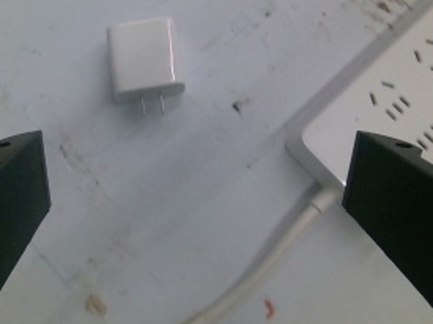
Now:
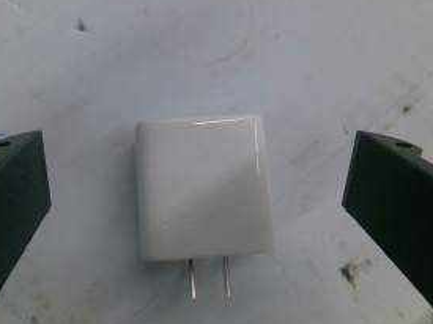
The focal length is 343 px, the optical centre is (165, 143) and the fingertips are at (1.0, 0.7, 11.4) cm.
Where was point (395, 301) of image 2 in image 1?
[264, 119]
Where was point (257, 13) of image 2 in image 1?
out of view
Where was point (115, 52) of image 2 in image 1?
[94, 0]
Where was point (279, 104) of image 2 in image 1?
[192, 19]
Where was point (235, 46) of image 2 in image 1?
out of view
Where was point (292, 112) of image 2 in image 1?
[199, 22]
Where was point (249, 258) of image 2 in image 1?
[178, 104]
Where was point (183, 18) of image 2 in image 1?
out of view
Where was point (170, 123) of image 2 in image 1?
[125, 26]
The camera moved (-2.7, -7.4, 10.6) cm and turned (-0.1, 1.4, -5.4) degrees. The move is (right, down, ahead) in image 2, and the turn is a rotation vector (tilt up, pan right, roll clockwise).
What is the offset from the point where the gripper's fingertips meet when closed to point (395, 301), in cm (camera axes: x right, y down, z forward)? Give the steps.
Match in image 1: (264, 119)
Lens distortion: small
With the camera's turn undone = (264, 119) rotated by (0.1, -1.4, 5.4) degrees = (257, 128)
Parallax in y = 128 − 301 = -173 px
Pixels from centre = 128 − 143 = -15 px
Depth = (focal length × move down − pixels from centre × move ahead) ÷ parallax = (343 × (-7.4) − (-15) × 10.6) ÷ (-173) = (-2538.2 − (-159)) ÷ (-173) = -2379.2 ÷ (-173) = 13.8 cm
Right of the camera ≈ 9.4 cm
Down from the camera ≈ 6.4 cm
Offset = (right, down, depth) − fingertips = (9.4, 6.4, 13.8) − (1.0, 0.7, 11.4) = (8.4, 5.7, 2.4) cm
Would closing now pinch that exact spot? no
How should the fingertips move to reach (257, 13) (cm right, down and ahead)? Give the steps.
Match in image 1: out of view, so can't triangulate
Depth ≈ 15.7 cm
Right of the camera = (x − centre x) × depth ÷ focal length = (257 − 165) × 15.7 ÷ 343 = 4.2 cm
Down from the camera = (y − centre y) × depth ÷ focal length = (13 − 143) × 15.7 ÷ 343 = -6.0 cm
Offset = (right, down, depth) − fingertips = (4.2, -6.0, 15.7) − (1.0, 0.7, 11.4) = (3.2, -6.7, 4.3) cm
Would closing now pinch that exact spot? no
